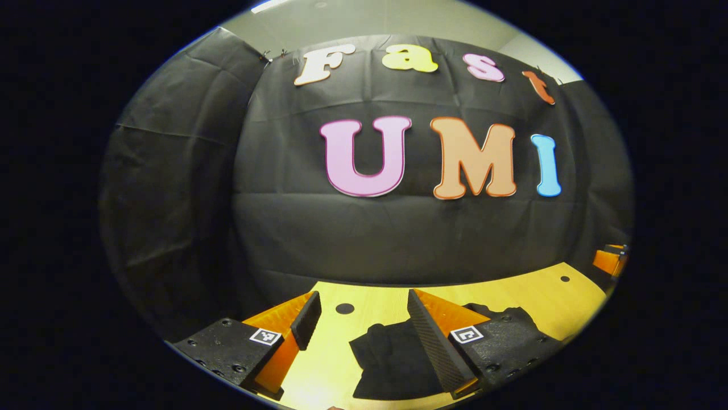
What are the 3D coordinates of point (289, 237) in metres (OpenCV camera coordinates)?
(-0.278, 0.125, 0.623)

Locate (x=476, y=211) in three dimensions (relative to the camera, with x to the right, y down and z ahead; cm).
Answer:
(36.8, 1.5, 50.7)

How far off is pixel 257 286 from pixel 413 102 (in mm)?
1096

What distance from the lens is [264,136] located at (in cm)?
63.5

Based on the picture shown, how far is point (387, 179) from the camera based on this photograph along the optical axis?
1.808 feet

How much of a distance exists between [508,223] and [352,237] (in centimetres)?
55.9

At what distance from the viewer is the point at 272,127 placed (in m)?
0.627

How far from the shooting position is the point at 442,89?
0.479m

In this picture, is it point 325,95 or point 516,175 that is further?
point 325,95

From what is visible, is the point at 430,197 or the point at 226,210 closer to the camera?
the point at 430,197

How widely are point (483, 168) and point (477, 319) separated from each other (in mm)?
563

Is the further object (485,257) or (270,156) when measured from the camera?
(270,156)

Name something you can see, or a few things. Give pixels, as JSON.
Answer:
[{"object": "garment", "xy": [392, 359]}]

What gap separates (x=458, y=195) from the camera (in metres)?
0.511

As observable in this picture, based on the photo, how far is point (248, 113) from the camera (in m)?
0.647

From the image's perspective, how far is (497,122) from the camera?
0.443 meters

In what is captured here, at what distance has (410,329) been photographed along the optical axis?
0.308 meters

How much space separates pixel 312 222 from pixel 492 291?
0.674m
